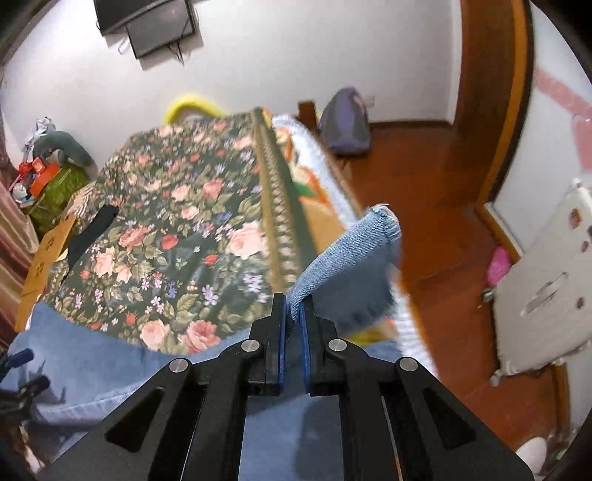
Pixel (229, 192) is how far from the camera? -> I'd estimate 41 centimetres.
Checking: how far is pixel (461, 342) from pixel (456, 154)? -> roughly 139 centimetres
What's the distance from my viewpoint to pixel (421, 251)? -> About 90 centimetres.
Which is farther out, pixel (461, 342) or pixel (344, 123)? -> That's pixel (344, 123).
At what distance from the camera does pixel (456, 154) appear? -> Roughly 129 centimetres.
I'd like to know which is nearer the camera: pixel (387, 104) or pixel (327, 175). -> Pixel (327, 175).
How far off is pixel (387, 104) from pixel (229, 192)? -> roughly 165 centimetres
